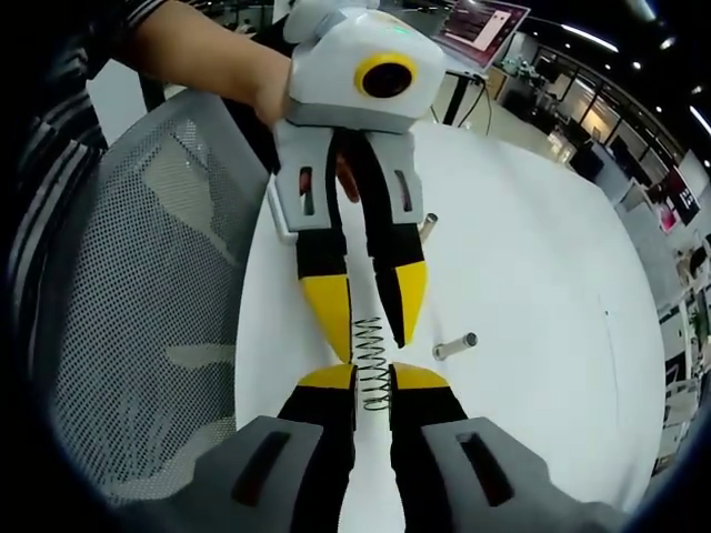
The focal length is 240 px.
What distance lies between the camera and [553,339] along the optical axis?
8.75 inches

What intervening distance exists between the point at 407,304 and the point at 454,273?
15.4 cm

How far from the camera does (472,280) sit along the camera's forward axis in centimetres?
25.1

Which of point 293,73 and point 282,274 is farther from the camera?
point 282,274

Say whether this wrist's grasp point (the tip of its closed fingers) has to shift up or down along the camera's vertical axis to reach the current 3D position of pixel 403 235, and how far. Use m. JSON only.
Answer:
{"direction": "up", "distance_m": 0.076}

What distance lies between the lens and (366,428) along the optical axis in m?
0.161

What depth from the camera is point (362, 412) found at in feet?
0.553

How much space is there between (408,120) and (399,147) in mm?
19

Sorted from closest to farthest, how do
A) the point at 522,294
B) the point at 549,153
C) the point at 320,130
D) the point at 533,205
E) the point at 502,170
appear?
the point at 320,130 → the point at 522,294 → the point at 533,205 → the point at 502,170 → the point at 549,153

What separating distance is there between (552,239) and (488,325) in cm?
25.1

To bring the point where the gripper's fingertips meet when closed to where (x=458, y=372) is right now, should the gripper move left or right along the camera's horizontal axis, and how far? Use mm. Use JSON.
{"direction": "right", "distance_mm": 85}

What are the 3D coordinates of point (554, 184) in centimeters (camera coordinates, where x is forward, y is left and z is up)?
(44.2, -49.9, 20.6)

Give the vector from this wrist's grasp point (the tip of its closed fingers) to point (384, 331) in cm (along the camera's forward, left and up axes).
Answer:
(8.3, -1.5, 0.0)

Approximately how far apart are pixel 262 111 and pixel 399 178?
0.359ft

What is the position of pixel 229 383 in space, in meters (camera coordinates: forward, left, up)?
(0.190, 0.139, -0.124)

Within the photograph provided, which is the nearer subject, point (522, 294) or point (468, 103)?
point (522, 294)

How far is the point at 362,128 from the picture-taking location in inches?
4.59

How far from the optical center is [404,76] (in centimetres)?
7.8

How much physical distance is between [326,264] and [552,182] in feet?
2.133

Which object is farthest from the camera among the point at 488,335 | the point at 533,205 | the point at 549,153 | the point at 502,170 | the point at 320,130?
the point at 549,153

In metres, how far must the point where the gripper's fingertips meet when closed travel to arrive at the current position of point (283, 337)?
0.101

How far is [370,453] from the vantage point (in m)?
0.149

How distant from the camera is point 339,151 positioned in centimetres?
14.0

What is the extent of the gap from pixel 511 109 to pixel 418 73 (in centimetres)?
500.3

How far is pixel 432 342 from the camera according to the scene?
20.8 cm

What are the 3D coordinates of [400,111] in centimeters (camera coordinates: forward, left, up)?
(10.4, -1.9, 7.9)
